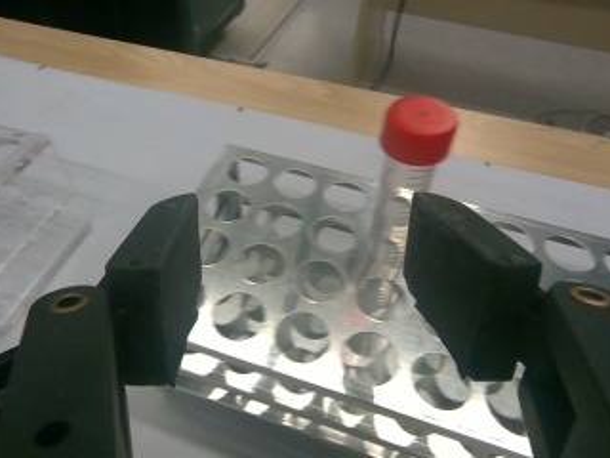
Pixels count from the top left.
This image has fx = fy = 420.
Operator: What's the camera depth reading for the spot at (307,212)? Reply in plain English.
Robot: The depth of the spot at (307,212) is 0.18 m.
Operator: Can you tell how far the spot at (351,359) is from the camera? Reply in plain English.
Robot: Judging by eye, the spot at (351,359) is 0.14 m from the camera.
Operator: What distance separates the spot at (325,23) from the camera? Reply in plain English.
Robot: In this image, the depth of the spot at (325,23) is roughly 2.06 m.
Operator: distance between the spot at (351,359) and the spot at (325,23)? Reply in plain English.
Robot: The Euclidean distance from the spot at (351,359) to the spot at (325,23) measures 2.20 m.
Operator: Range to the spot at (366,39)? Reply in plain English.
Robot: From the lens, the spot at (366,39) is about 1.53 m away.
Operator: What is the Euclidean distance between the spot at (100,249) and the spot at (307,212)? Reply in plain English.
Robot: The direct distance between the spot at (100,249) and the spot at (307,212) works out to 0.14 m.
Operator: Which one is deeper in the image, the spot at (100,249) or the spot at (540,42)? Reply in plain English.
Robot: In terms of distance to the camera, between the spot at (540,42) and the spot at (100,249) the larger belongs to the spot at (540,42).
Operator: I'd like the distance from the camera to the spot at (567,60). Reply in plain English.
Robot: The spot at (567,60) lies at roughly 1.98 m from the camera.
